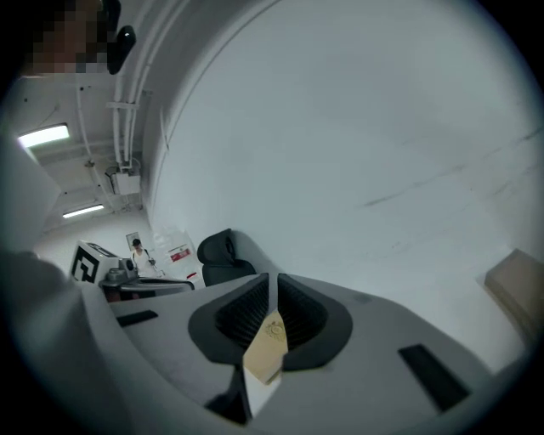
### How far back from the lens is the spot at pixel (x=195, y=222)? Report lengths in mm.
898mm

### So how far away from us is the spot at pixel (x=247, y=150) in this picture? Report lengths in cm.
47.5cm

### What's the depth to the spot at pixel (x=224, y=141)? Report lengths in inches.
21.0in

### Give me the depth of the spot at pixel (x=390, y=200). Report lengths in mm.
259mm

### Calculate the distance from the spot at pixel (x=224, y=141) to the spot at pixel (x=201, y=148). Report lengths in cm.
23.2cm

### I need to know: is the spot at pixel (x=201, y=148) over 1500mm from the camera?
no

